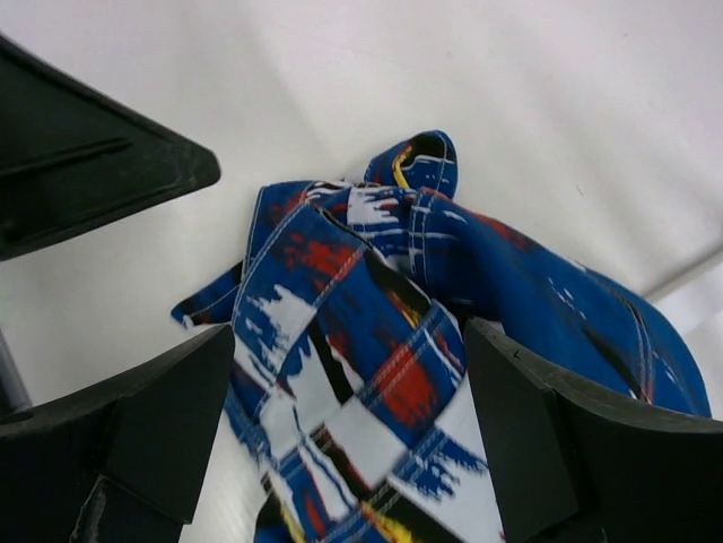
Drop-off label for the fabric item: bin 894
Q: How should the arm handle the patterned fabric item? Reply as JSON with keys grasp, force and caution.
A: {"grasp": "pinch a raised fold", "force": "gentle but firm", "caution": "lift slowly so it doesn't slip or snag"}
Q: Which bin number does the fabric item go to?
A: Bin 894
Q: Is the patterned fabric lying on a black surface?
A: No, the surface under the fabric is white.
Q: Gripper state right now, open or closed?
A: It's open.
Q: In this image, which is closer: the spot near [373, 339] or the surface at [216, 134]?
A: spot near [373, 339]
